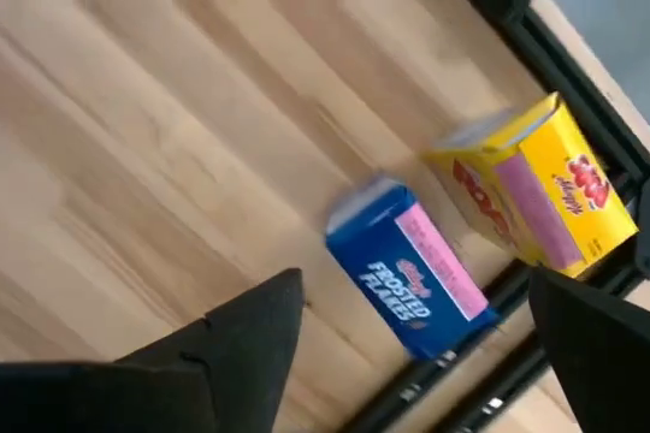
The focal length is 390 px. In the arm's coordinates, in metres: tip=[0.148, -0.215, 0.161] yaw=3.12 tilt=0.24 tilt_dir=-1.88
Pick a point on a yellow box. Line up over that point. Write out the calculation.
Yellow box: pixel (537, 191)
Going straight down, the gripper lands at: (400, 249)
Offset right in the image ~ 0.055 m
Offset up in the image ~ 0.022 m
Image right, in the arm's axes = (cos(yaw), sin(yaw)) = (cos(3.12), sin(3.12)) = (-1.000, 0.022)
Image up, in the arm's axes = (-sin(yaw), cos(yaw)) = (-0.022, -1.000)
Move = offset right * image right + offset up * image up = 0.055 * (-1.000, 0.022) + 0.022 * (-0.022, -1.000) = (-0.055, -0.021) m
Goal = tip + move = (0.148, -0.215) + (-0.055, -0.021) = (0.093, -0.236) m
Distance to move = sqrt((-0.055)**2 + (-0.021)**2) = 0.059 m
Lined up before the move (within 0.02 m)? 0.059 >= 0.02, so no
